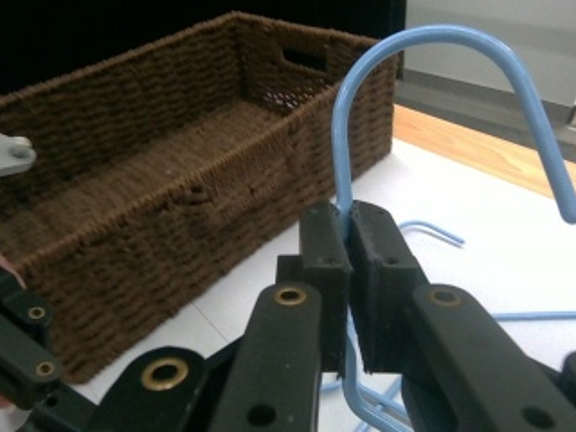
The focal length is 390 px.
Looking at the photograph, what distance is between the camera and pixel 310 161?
351mm

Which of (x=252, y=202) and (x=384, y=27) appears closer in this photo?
(x=252, y=202)

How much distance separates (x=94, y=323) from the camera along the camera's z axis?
27.5cm

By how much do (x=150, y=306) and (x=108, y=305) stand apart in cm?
3.3

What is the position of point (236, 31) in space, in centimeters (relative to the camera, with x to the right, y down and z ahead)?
(-6.7, -24.4, 51.9)

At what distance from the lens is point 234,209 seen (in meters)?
0.31

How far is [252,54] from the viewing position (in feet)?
1.71

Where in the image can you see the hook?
(438,40)

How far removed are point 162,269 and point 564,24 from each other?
163.5cm

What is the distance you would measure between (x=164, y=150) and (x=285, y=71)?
184 millimetres

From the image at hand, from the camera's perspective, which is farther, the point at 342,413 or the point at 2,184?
the point at 2,184

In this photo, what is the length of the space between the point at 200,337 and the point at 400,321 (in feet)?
0.84

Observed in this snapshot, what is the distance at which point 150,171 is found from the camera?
0.47 metres

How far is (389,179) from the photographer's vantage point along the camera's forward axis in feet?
1.34

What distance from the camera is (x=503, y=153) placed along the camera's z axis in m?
0.44

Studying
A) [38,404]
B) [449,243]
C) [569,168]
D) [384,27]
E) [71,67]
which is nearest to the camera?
[38,404]

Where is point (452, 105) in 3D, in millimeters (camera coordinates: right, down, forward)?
(754, -507, 1750)

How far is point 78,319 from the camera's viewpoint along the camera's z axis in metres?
0.26
